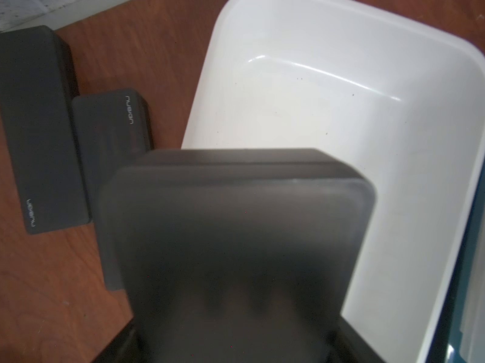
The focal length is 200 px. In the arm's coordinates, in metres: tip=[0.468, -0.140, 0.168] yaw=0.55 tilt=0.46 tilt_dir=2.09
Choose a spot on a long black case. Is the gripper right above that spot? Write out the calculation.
Long black case: pixel (37, 126)
Spot straight below the gripper: (236, 230)
Gap right in the picture ~ -0.211 m
Gap up in the picture ~ 0.112 m
Picture right, in the arm's axes = (cos(yaw), sin(yaw)) = (cos(0.55), sin(0.55)) = (0.853, 0.523)
Picture up, in the arm's axes = (-sin(yaw), cos(yaw)) = (-0.523, 0.853)
Move = gap right * picture right + gap up * picture up = -0.211 * (0.853, 0.523) + 0.112 * (-0.523, 0.853) = (-0.239, -0.015) m
Goal = tip + move = (0.468, -0.140) + (-0.239, -0.015) = (0.229, -0.155) m
Distance to move = sqrt((-0.239)**2 + (-0.015)**2) = 0.239 m
Lined up (within 0.02 m)? 0.239 >= 0.02, so no
